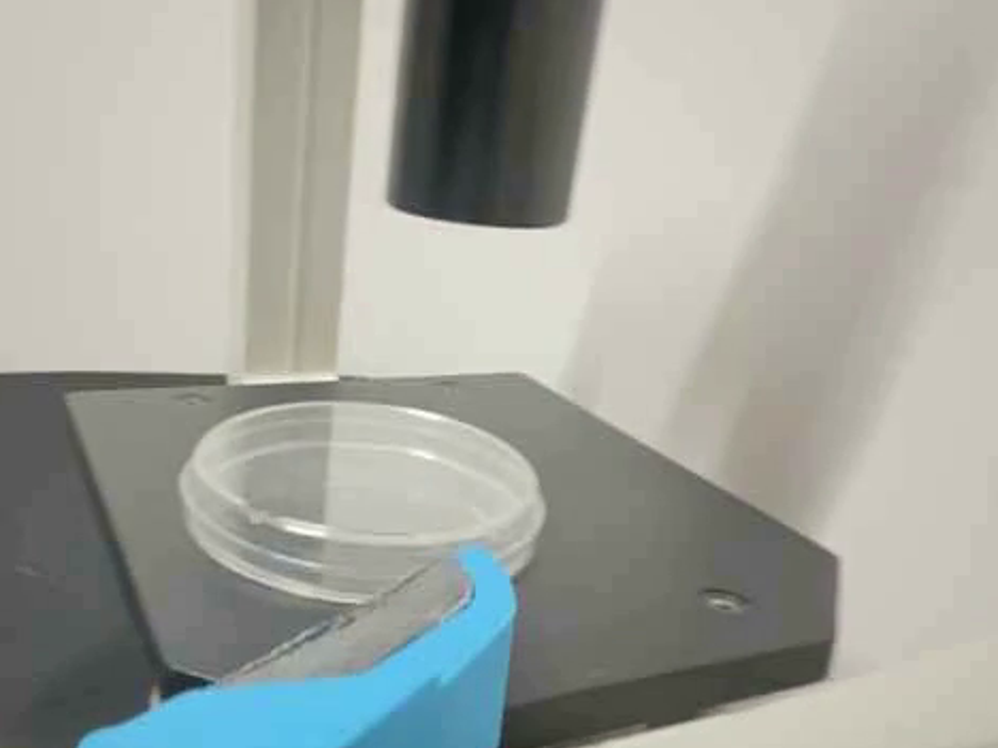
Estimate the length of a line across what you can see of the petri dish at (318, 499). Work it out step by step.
Real span ≈ 8.6 cm
Edge pixels: (182, 501), (542, 501)
Span in the image = 542 − 182 = 360 px
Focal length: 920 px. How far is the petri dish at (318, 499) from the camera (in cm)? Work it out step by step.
Distance = focal length × real span ÷ span in the image = 920 × 8.6 ÷ 360 = 22.0 cm
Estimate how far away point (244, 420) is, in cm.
25.3
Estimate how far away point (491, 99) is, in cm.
20.3
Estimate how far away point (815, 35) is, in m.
0.341
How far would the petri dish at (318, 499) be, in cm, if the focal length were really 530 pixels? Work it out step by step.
Distance = focal length × real span ÷ span in the image = 530 × 8.6 ÷ 360 = 12.7 cm
